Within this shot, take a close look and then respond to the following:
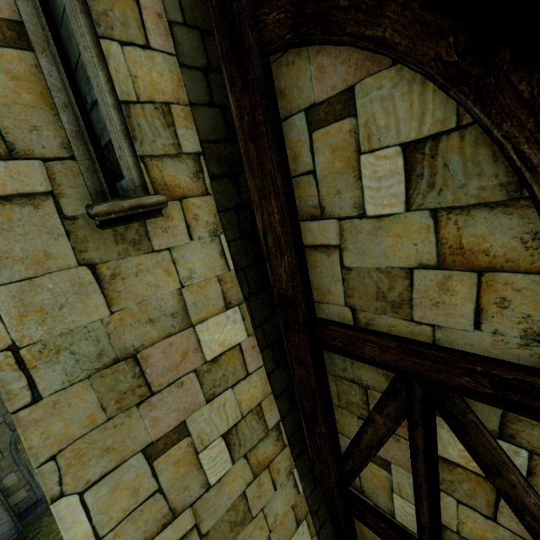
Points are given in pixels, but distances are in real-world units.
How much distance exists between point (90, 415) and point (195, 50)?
2.95 meters

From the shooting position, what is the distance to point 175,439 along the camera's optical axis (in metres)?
2.26

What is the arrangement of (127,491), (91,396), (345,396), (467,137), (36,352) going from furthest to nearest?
(345,396) → (127,491) → (91,396) → (36,352) → (467,137)

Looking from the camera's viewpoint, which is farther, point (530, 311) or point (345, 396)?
point (345, 396)

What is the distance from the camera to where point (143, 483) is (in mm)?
2092

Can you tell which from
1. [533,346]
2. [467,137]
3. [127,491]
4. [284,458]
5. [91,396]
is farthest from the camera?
[284,458]

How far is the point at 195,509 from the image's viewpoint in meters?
2.38

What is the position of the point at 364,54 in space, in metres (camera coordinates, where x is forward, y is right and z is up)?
(1.64, 0.58, 1.31)

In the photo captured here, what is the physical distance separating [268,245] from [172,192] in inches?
37.5

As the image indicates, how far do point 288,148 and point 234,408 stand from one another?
2465 mm

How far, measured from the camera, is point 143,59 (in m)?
2.02

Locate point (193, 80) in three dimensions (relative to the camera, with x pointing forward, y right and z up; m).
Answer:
(2.27, -0.64, 1.59)

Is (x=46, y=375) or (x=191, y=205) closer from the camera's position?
(x=46, y=375)

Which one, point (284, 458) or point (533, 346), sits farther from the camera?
point (284, 458)

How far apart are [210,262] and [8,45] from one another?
5.95ft

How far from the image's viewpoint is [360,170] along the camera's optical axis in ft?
6.24

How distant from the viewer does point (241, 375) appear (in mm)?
2719

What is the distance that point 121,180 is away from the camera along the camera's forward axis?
2066mm

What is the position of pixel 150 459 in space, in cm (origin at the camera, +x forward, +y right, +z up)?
(213, -94, -149)

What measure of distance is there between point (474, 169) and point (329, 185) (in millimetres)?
923

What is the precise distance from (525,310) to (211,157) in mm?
2489

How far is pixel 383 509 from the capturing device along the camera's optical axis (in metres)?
3.03
